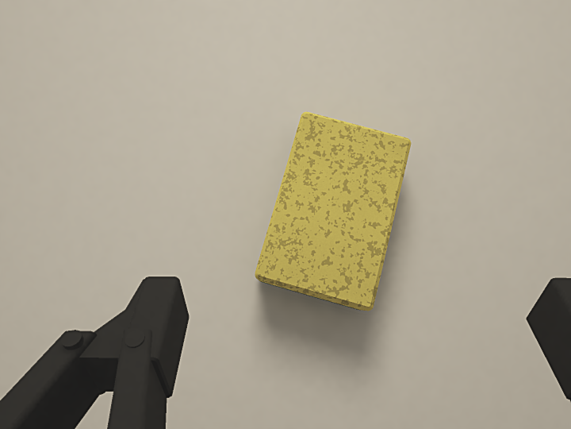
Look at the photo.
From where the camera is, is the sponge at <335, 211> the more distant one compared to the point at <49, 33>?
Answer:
no
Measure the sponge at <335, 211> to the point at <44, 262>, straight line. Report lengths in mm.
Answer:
158 mm
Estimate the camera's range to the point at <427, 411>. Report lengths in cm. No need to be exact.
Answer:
21 cm
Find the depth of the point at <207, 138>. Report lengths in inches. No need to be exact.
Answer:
9 in
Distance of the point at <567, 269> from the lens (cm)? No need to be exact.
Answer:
22 cm
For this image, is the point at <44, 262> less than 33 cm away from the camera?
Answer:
yes
